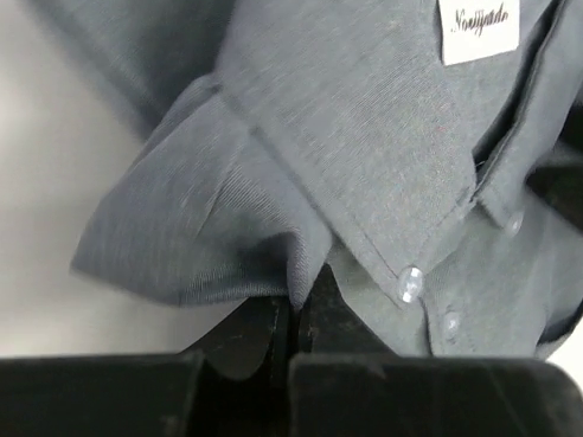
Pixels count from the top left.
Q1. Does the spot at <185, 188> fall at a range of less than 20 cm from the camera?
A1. Yes.

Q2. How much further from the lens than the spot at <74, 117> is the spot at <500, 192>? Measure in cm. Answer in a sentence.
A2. The range offset of the spot at <500, 192> beyond the spot at <74, 117> is 3.7 cm.

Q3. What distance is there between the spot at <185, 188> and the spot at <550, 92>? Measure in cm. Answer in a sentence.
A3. The distance from the spot at <185, 188> to the spot at <550, 92> is 15.5 cm.

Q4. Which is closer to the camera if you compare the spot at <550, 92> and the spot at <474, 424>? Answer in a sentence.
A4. Looking at the spot at <550, 92> and the spot at <474, 424>, what sits nearer the lens is the spot at <474, 424>.

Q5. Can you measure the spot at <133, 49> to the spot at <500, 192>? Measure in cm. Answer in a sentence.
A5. The distance from the spot at <133, 49> to the spot at <500, 192> is 13.4 cm.

